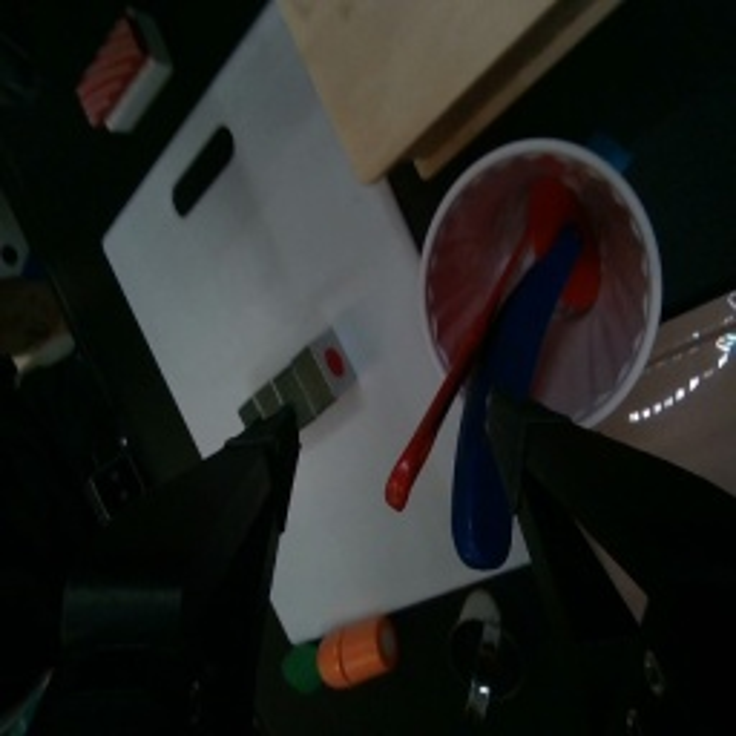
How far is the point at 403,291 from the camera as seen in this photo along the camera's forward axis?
0.321 meters

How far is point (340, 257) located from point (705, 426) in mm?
250

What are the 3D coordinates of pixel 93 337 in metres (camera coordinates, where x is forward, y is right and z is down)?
(0.465, -0.289, -0.024)

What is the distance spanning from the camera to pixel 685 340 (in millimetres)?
261

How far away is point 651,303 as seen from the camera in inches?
7.24

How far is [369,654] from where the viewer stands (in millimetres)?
388

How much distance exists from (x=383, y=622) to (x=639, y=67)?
356 mm

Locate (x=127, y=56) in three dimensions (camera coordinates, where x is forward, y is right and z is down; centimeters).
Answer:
(33.0, -18.0, -17.4)

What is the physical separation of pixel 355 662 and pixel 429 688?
0.074m

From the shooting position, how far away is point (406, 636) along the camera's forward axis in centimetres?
40.4

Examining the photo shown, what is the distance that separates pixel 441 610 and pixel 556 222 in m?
0.260

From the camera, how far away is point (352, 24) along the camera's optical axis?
0.656ft

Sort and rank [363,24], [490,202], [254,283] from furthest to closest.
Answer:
[254,283] → [490,202] → [363,24]

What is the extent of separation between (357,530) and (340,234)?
0.627 ft

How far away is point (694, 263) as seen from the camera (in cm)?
25.0

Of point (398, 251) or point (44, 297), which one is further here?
point (44, 297)

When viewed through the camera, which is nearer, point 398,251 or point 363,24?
point 363,24

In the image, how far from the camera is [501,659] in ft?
1.120

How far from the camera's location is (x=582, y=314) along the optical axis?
0.253 metres

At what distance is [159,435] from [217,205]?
20.7 centimetres

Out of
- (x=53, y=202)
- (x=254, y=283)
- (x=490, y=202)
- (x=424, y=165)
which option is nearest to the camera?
(x=490, y=202)

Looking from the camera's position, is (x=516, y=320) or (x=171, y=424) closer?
(x=516, y=320)

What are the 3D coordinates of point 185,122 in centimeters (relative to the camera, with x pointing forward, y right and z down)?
(35.4, -14.7, -14.6)
